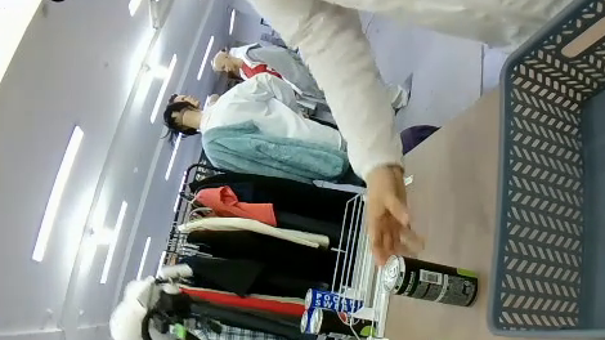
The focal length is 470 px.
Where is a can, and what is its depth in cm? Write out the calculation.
Pixel: (411, 277)
Opposite edges: (426, 299), (433, 263)
Apparent size = sqrt((433 - 426)^2 + (299 - 263)^2) = 37 px
Real size ≈ 5.2 cm
Distance = focal length * real size / apparent size = 470 * 5.2 / 37 = 66.1 cm
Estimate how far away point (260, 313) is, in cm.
153.3
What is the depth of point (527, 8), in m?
0.587
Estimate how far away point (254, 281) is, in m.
1.569
